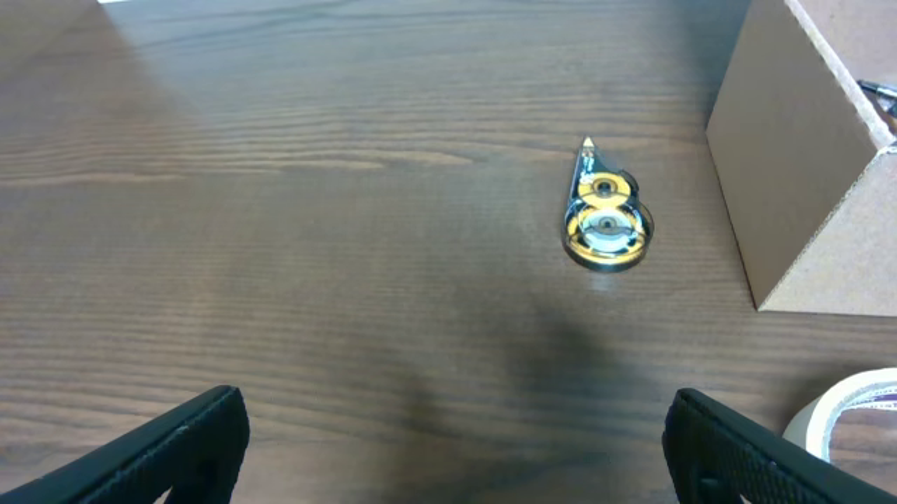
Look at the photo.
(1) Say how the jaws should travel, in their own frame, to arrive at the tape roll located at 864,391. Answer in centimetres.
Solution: The gripper should go 15cm to the right, 5cm down and 6cm forward.
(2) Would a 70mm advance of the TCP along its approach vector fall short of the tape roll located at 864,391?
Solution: no
